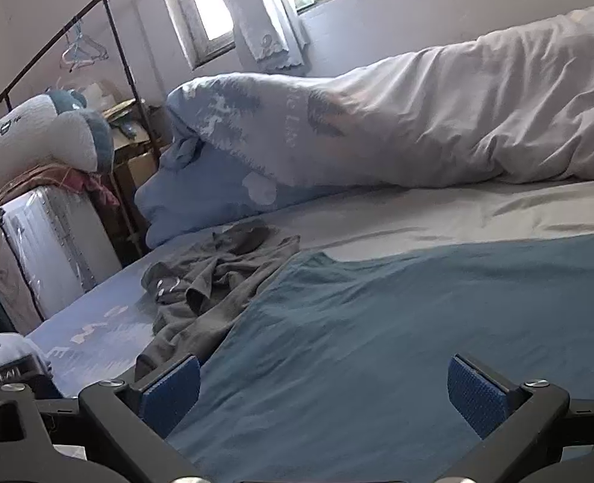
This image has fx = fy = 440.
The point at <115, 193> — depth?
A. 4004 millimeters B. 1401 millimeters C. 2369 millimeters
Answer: B. 1401 millimeters
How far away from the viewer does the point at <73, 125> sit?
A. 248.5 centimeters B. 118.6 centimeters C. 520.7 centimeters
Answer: B. 118.6 centimeters
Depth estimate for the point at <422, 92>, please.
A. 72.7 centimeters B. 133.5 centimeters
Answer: A. 72.7 centimeters
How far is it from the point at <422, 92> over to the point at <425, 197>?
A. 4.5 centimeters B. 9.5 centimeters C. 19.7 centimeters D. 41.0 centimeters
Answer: C. 19.7 centimeters
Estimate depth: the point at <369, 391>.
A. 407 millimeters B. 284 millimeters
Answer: B. 284 millimeters
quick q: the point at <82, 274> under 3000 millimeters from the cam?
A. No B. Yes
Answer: B. Yes
